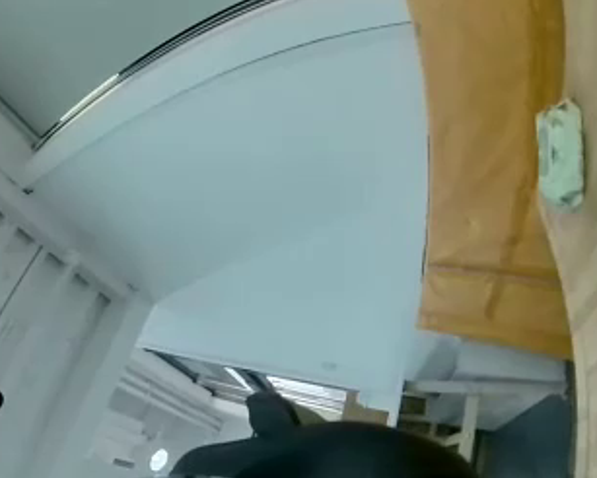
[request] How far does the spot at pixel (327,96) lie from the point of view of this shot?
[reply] 0.767 m
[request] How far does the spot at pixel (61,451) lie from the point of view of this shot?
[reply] 0.985 m
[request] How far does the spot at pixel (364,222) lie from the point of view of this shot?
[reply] 1.043 m
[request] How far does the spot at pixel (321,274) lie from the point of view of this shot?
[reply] 1.299 m
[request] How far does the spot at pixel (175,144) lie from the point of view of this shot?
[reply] 0.937 m
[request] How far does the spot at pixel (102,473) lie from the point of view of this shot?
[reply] 2.939 m
